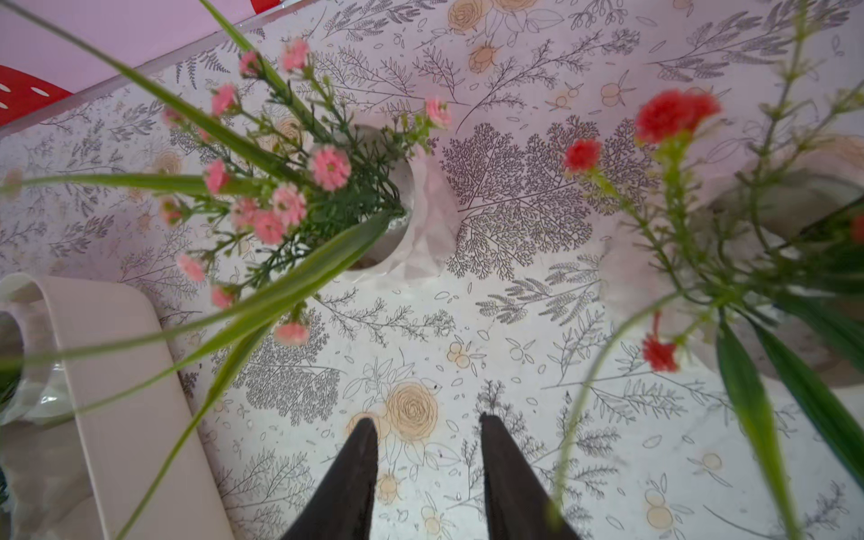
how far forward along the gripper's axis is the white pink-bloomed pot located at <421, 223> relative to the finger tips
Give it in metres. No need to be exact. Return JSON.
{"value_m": 0.08}

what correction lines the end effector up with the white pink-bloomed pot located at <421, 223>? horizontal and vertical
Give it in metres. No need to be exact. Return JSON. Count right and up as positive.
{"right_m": 0.00, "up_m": 0.04}

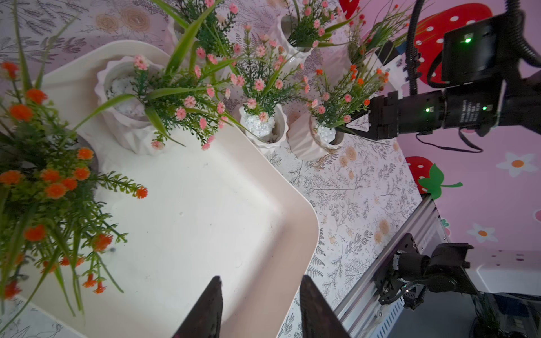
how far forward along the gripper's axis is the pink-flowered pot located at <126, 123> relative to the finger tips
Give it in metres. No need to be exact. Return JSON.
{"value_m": 0.14}

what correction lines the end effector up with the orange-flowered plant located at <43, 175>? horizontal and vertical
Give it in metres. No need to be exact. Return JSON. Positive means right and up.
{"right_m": -0.14, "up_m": 0.03}

